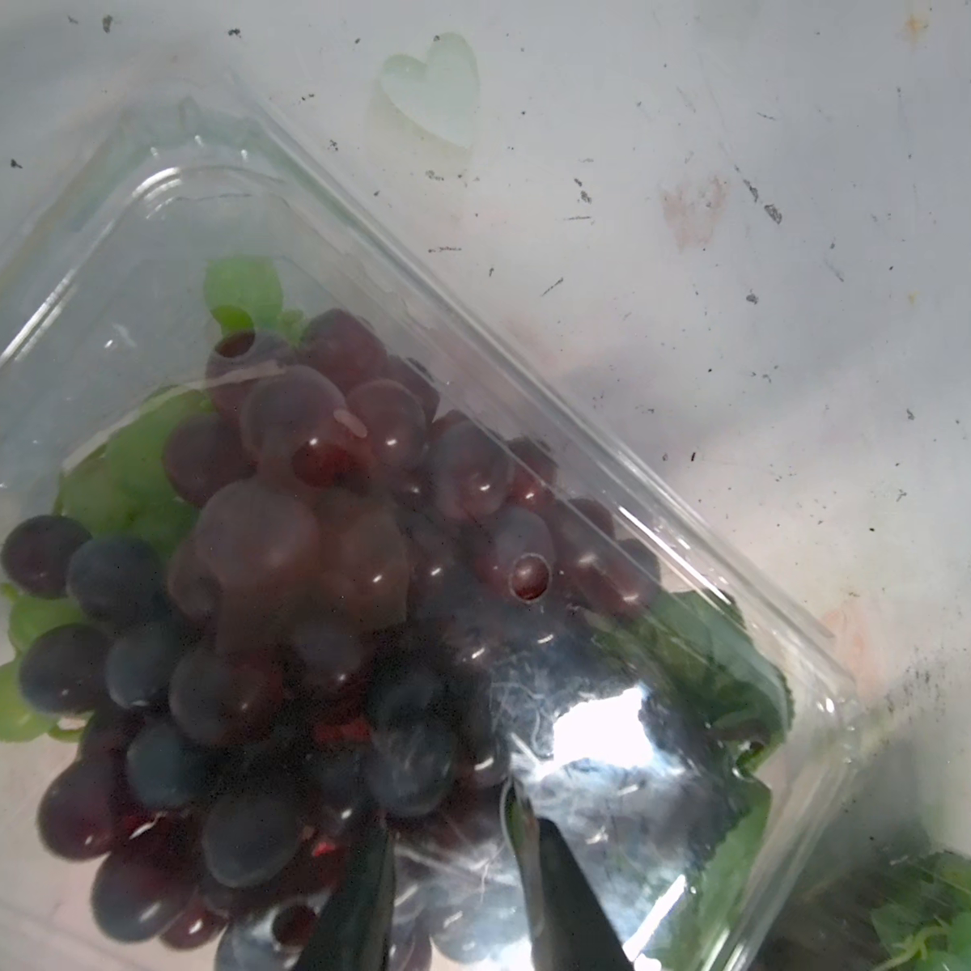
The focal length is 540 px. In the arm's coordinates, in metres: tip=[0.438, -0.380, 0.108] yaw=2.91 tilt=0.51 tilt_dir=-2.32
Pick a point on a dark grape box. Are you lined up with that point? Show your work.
Dark grape box: at (85, 696)
Spot straight below the gripper: (446, 800)
Error right in the image ≈ -0.069 m
Error up in the image ≈ 0.017 m
Image right, in the arm's axes = (cos(yaw), sin(yaw)) = (cos(2.91), sin(2.91)) = (-0.973, 0.230)
Image up, in the arm's axes = (-sin(yaw), cos(yaw)) = (-0.230, -0.973)
Move = error right · image right + error up · image up = -0.069 · (-0.973, 0.230) + 0.017 · (-0.230, -0.973) = (0.063, -0.032) m
Target = tip + move = (0.438, -0.380) + (0.063, -0.032) = (0.501, -0.412) m
Distance to move = √(0.063² + (-0.032)²) = 0.071 m
Lined up (within 0.02 m)? 0.071 ≥ 0.02, so no
